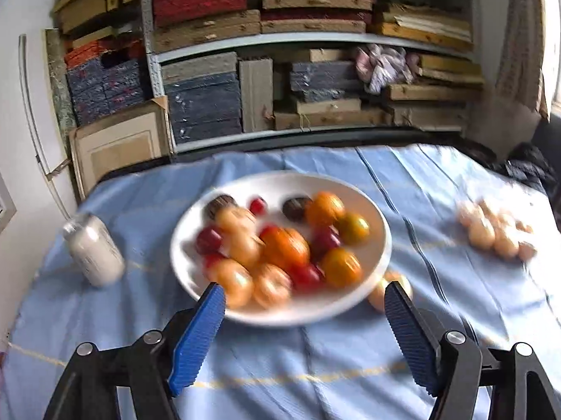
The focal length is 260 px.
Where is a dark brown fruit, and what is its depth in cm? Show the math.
Pixel: (293, 209)
Edges: (290, 220), (299, 196)
Size in pixels = sqrt((299 - 290)^2 + (220 - 196)^2) = 26 px
Physical size ≈ 3.4 cm
Distance from the camera = focal length * physical size / size in pixels = 260 * 3.4 / 26 = 34.0 cm
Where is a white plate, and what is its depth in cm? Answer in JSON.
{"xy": [275, 188], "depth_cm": 39.5}
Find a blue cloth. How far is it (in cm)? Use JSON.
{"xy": [321, 399], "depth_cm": 17.6}
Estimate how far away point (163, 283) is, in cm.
26.9
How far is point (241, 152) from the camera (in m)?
0.561
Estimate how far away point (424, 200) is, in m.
0.397
